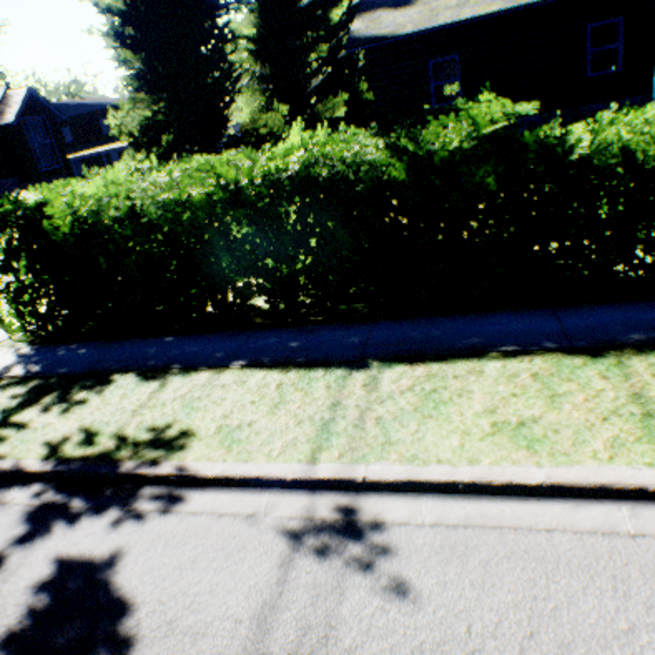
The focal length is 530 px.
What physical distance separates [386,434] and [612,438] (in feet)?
5.86

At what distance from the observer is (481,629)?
3148 mm

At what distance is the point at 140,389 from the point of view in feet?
21.6

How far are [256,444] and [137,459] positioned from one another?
1224 mm

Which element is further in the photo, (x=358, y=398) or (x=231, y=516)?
(x=358, y=398)

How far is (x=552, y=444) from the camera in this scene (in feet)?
14.3

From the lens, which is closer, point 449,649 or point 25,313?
point 449,649

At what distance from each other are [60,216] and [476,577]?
26.0ft

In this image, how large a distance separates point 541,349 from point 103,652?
190 inches

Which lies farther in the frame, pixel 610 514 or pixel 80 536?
pixel 80 536

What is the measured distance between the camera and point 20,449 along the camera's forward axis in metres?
5.72

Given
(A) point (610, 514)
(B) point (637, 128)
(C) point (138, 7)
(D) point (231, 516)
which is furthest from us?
(C) point (138, 7)

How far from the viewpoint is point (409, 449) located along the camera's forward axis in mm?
4602

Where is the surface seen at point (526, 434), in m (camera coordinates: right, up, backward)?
(1.63, -0.89, -4.54)

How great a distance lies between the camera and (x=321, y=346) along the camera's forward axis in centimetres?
686

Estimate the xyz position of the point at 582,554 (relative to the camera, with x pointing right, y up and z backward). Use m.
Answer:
(1.62, -1.46, -3.52)

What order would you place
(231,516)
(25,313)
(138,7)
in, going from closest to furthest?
(231,516) → (25,313) → (138,7)

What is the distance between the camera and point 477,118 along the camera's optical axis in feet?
20.8

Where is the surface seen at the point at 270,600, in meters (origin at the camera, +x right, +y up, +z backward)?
(-0.39, -1.83, -3.54)

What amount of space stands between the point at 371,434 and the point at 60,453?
10.9 feet

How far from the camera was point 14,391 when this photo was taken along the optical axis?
23.8 feet

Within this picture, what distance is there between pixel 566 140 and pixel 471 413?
12.1 ft

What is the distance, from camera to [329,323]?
24.7 feet
